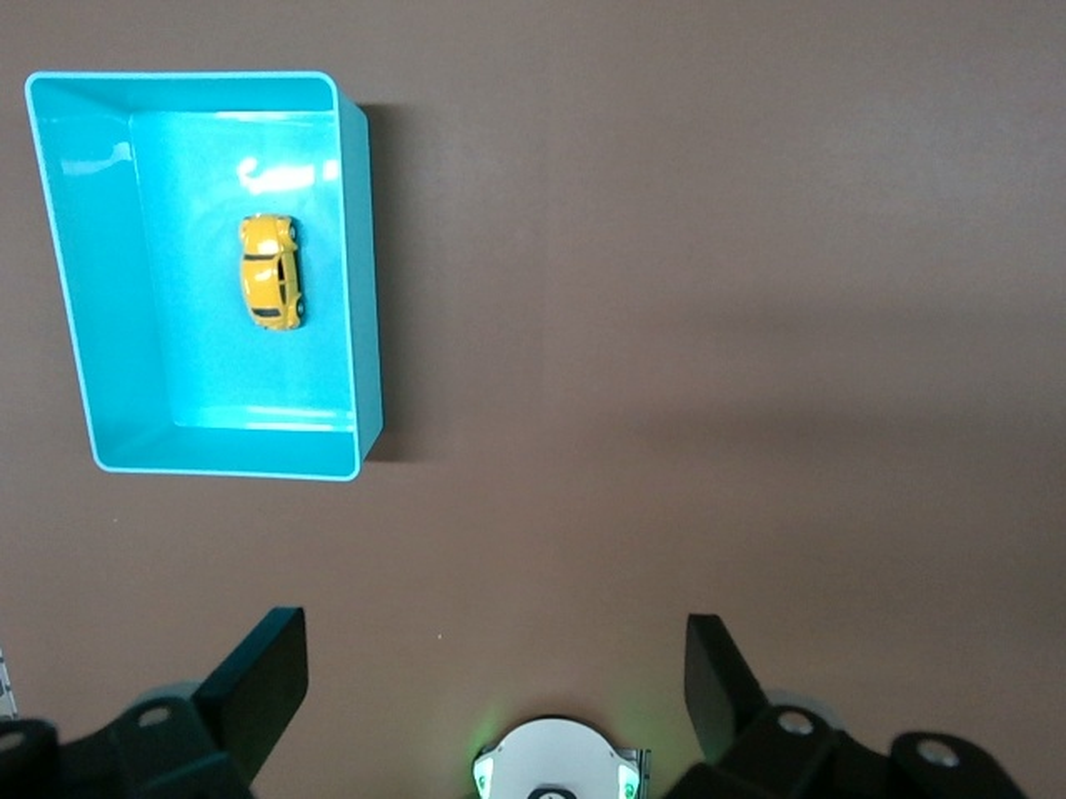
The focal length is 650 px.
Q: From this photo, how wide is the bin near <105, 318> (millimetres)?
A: ~255 mm
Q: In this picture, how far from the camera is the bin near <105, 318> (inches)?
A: ~22.3 in
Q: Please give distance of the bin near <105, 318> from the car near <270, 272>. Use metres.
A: ~0.150 m
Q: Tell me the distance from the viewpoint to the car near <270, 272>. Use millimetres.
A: ~576 mm
